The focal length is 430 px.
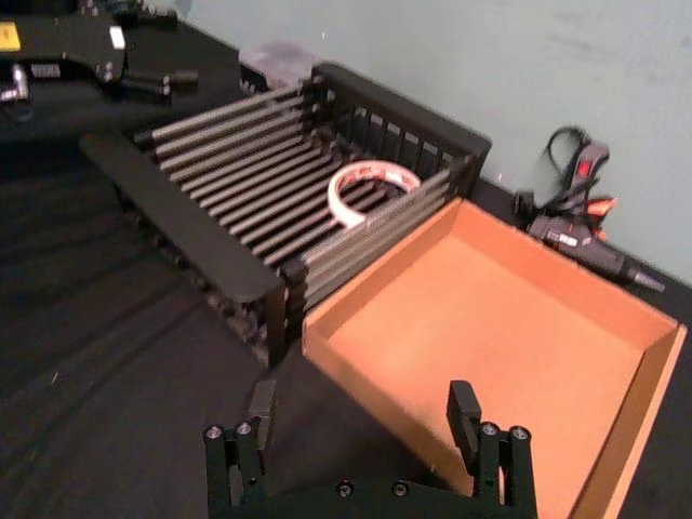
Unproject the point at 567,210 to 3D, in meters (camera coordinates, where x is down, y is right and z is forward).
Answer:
(-0.050, 0.198, 0.384)

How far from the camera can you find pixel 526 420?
0.29 metres

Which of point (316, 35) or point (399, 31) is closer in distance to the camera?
point (399, 31)

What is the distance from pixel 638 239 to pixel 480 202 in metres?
0.15

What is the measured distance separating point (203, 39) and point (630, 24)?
0.63 m

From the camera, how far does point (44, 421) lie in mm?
264

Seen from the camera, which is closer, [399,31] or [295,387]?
[295,387]

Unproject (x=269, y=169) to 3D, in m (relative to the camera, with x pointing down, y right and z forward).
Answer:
(-0.103, -0.084, 0.452)

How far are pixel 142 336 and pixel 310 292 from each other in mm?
133

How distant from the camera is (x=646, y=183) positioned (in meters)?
0.38

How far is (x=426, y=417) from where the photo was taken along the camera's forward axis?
0.28 meters

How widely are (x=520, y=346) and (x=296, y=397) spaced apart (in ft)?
0.58

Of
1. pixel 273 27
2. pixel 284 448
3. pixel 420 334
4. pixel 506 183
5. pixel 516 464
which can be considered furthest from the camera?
pixel 273 27

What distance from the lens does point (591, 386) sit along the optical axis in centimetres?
31.2

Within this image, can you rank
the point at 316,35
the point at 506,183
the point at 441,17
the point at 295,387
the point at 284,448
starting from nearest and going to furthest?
the point at 284,448 < the point at 295,387 < the point at 441,17 < the point at 506,183 < the point at 316,35

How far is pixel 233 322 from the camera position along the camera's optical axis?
1.042 feet

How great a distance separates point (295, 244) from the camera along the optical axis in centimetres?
36.8

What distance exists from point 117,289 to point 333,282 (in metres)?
0.18

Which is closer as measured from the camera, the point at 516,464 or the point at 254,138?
the point at 516,464

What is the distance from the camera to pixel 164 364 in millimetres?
297

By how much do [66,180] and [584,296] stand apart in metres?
0.50

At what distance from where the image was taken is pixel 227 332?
0.32 metres

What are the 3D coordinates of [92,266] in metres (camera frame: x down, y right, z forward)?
(0.001, -0.214, 0.353)
